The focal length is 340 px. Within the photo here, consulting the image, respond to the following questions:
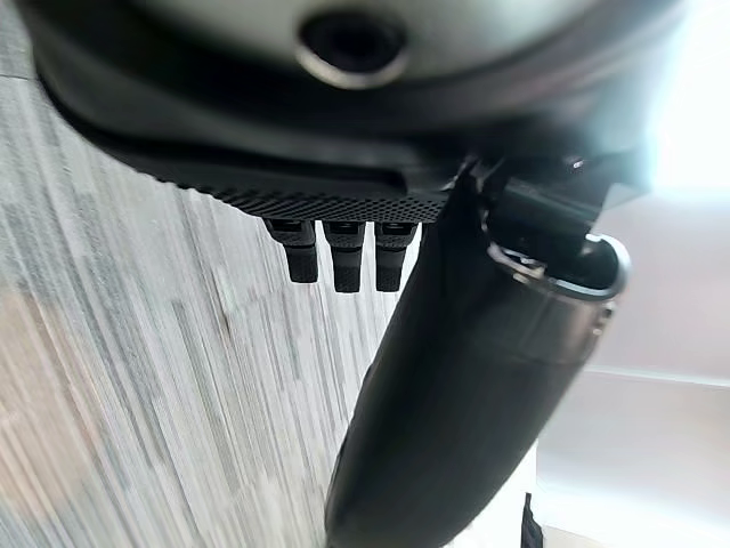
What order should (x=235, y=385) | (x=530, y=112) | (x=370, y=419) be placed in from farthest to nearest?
(x=235, y=385) > (x=370, y=419) > (x=530, y=112)

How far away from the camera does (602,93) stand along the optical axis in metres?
0.047

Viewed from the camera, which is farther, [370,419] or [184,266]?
[184,266]

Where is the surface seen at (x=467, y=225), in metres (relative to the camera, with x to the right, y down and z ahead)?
(0.015, -0.011, 0.062)

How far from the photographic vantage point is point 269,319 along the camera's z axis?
677 millimetres

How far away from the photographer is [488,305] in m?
0.059

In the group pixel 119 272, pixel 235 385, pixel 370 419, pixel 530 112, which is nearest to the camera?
pixel 530 112

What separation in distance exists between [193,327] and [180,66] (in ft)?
1.945

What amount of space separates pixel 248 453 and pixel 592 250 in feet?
2.435

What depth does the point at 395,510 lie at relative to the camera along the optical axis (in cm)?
7.6

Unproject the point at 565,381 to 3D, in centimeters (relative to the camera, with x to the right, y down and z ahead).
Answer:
(3.4, 1.7, 6.4)

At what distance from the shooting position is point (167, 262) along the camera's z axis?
1.699 feet

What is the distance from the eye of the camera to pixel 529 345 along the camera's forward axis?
60 millimetres

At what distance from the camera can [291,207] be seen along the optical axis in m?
0.090

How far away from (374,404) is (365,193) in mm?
46

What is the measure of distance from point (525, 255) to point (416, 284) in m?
0.021

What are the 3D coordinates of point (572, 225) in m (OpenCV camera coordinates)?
(0.034, -0.011, 0.063)

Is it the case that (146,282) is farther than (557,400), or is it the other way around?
(146,282)

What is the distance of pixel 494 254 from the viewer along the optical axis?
5.9 centimetres

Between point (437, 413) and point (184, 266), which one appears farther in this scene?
point (184, 266)

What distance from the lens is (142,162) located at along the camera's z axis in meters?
0.061

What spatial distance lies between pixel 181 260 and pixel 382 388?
556mm

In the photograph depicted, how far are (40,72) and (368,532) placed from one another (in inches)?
3.96
